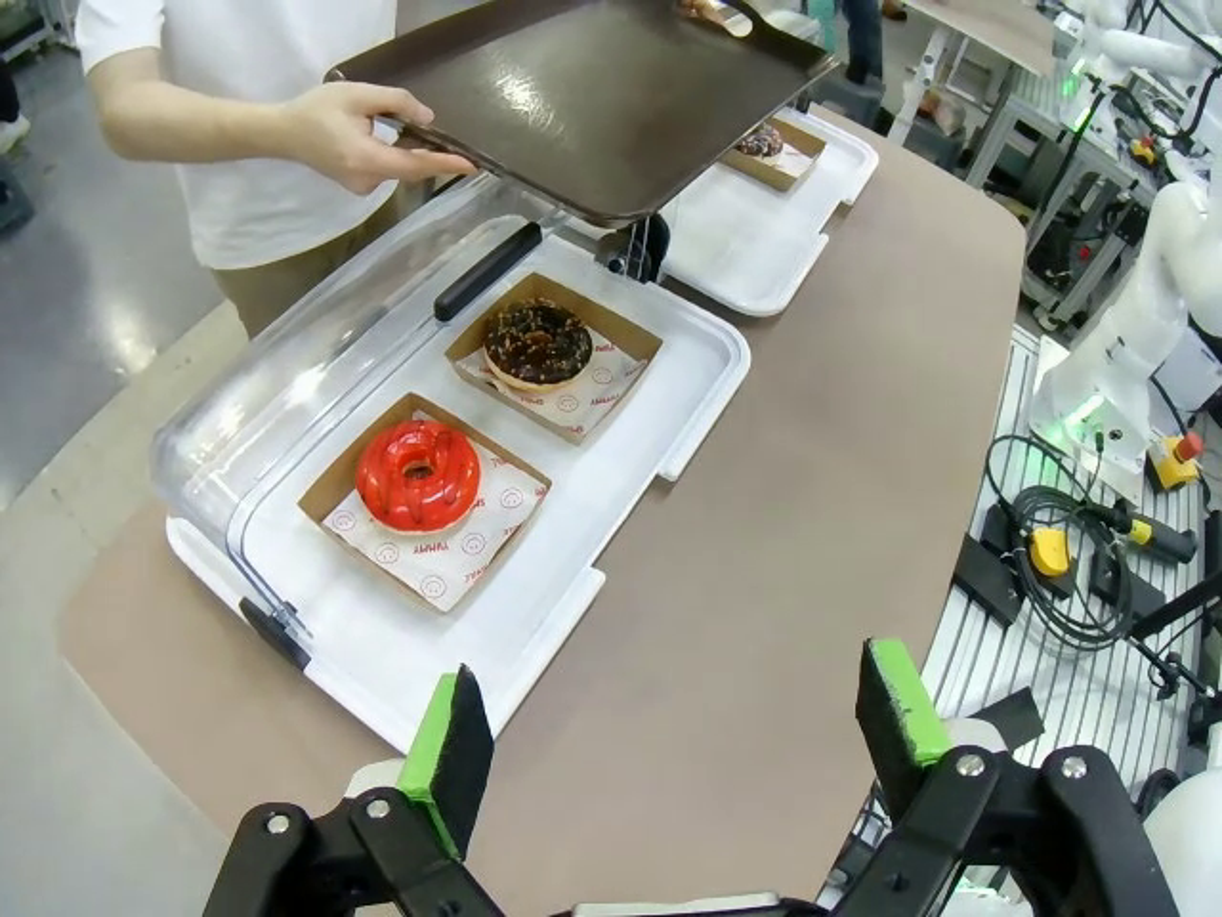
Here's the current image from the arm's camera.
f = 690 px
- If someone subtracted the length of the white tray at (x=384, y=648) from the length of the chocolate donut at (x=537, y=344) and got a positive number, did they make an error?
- Yes
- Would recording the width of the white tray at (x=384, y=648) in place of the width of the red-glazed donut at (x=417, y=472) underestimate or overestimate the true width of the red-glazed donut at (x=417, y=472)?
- Overestimate
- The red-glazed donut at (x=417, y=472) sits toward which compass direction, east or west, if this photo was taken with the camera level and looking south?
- East
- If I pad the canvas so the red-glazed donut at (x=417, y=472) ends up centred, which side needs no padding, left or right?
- Right
